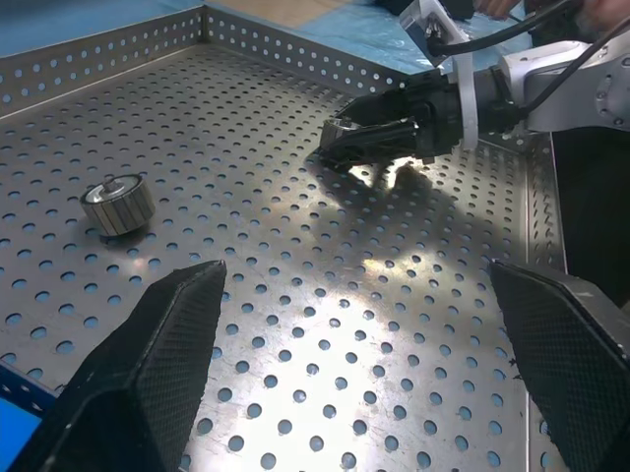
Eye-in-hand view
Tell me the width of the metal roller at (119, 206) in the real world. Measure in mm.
36 millimetres

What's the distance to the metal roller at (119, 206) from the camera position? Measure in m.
0.216 metres

